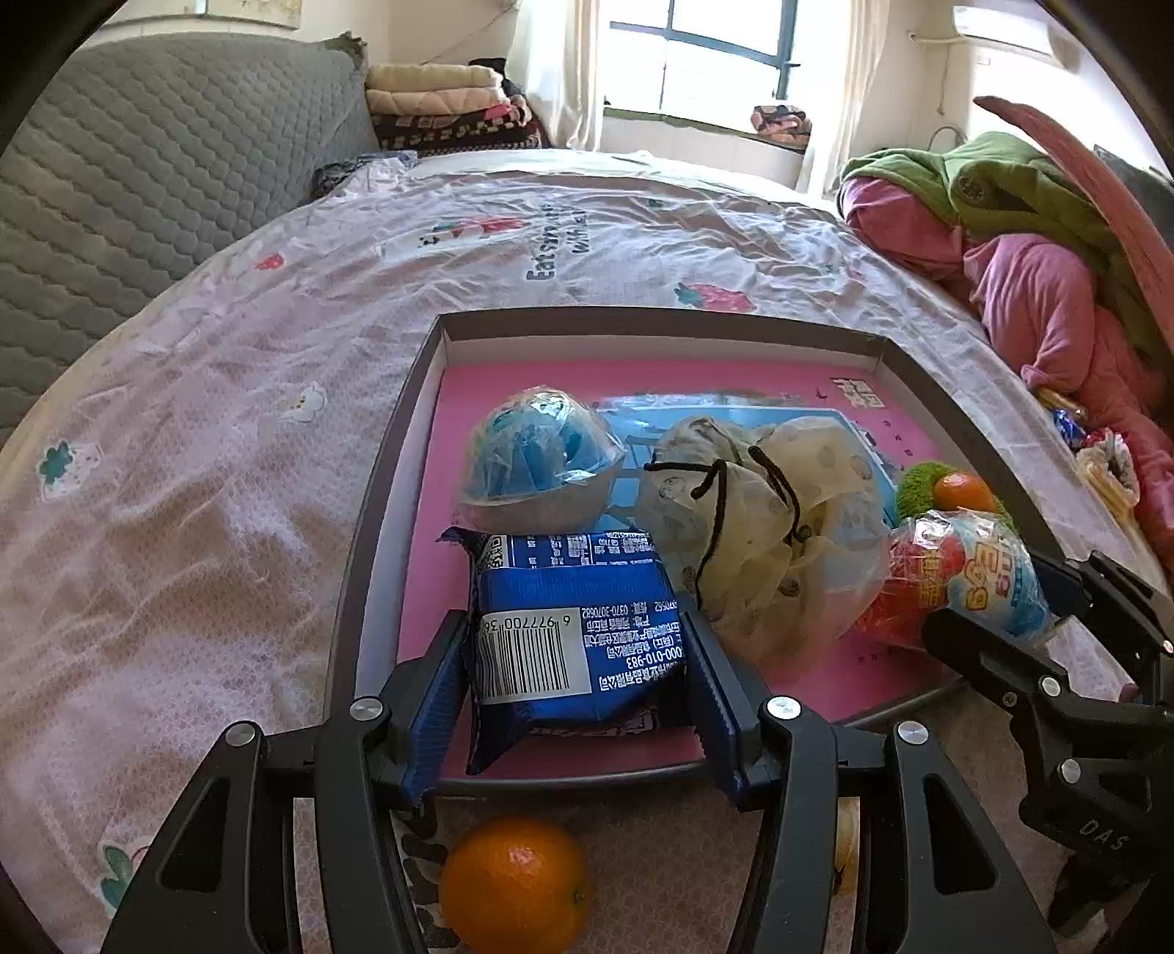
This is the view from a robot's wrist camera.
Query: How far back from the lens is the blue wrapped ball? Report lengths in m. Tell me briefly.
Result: About 0.119 m.
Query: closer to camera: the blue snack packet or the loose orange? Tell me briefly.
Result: I'd say the loose orange.
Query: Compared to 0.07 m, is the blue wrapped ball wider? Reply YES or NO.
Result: NO
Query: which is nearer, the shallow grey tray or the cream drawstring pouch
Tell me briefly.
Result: The nearer one is the cream drawstring pouch.
